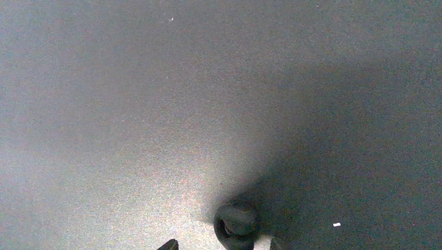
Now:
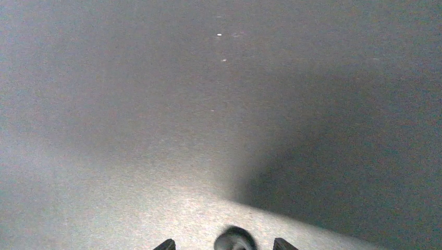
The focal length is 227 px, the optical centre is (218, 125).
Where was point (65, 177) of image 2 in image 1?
[37, 180]
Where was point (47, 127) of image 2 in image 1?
[12, 131]
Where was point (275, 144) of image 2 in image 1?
[237, 100]
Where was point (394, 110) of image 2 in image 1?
[363, 33]
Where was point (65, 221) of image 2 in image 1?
[42, 226]
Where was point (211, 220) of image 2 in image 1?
[183, 198]
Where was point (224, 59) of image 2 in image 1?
[172, 18]
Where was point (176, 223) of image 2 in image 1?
[149, 207]
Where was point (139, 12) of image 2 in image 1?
out of view
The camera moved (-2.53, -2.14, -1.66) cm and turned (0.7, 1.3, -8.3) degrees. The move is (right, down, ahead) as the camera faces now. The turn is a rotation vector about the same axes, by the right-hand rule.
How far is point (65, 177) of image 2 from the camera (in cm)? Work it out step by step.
Match in image 1: (37, 180)
Lens distortion: small
Without the rotation = (37, 180) rotated by (-0.7, -1.3, 8.3) degrees = (22, 156)
Disparity in x = 22 - 65 = -43 px
Pixels from centre = 22 - 218 = -196 px
Depth = (focal length * move right - pixels from centre * move ahead) / disparity = (227 * (-2.53) - (-196) * (-1.66)) / (-43) = (-574.31 - 325.36) / (-43) = -899.67 / (-43) = 20.9 cm
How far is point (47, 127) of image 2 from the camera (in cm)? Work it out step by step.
Match in image 1: (12, 131)
Lens distortion: small
Without the rotation = (12, 131) rotated by (-0.7, -1.3, 8.3) degrees = (4, 103)
Disparity in x = 4 - 47 = -43 px
Pixels from centre = 4 - 218 = -214 px
Depth = (focal length * move right - pixels from centre * move ahead) / disparity = (227 * (-2.53) - (-214) * (-1.66)) / (-43) = (-574.31 - 355.24) / (-43) = -929.55 / (-43) = 21.6 cm
